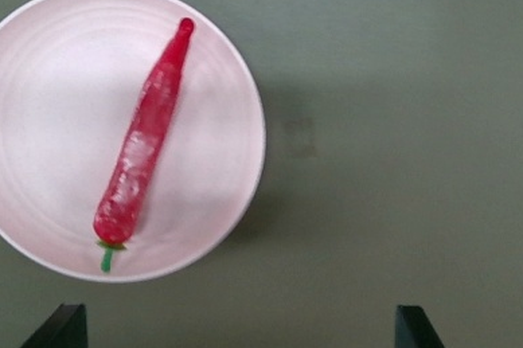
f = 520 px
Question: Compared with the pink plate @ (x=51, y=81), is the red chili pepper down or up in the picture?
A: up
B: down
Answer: B

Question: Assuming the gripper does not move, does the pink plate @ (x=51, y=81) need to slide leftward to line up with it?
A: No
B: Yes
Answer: A

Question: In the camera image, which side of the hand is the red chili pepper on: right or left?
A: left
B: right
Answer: A

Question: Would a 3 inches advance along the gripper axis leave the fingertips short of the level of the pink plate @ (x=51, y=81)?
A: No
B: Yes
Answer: B

